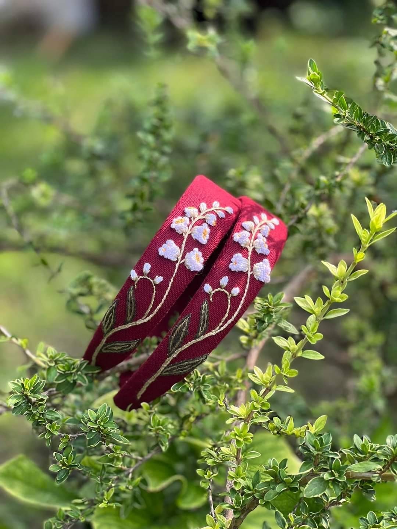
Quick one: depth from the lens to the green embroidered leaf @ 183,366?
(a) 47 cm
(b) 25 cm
a
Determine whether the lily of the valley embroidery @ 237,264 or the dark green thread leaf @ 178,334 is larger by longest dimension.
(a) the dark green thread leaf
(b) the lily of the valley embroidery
b
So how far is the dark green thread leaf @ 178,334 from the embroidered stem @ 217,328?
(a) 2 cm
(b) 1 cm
a
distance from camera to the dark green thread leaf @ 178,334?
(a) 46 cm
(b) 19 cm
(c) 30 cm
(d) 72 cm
a
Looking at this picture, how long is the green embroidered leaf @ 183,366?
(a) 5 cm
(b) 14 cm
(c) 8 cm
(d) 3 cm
d
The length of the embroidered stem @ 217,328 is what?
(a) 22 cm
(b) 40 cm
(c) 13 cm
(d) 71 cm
c
